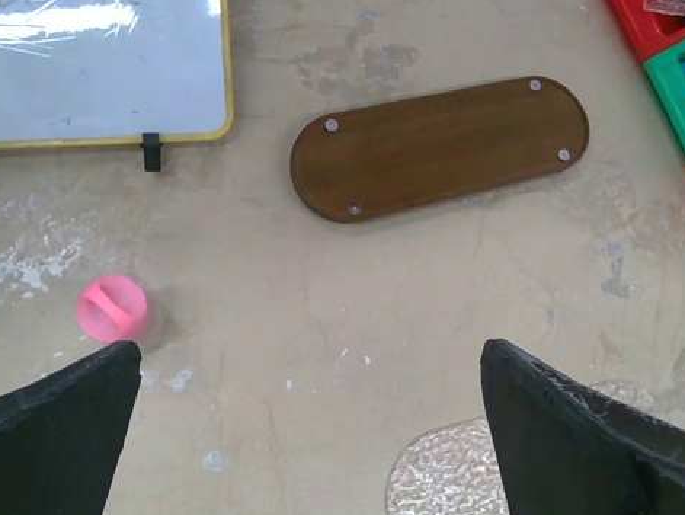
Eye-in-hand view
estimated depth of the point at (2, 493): 86 mm
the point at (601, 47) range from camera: 627 mm
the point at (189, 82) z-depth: 457 mm
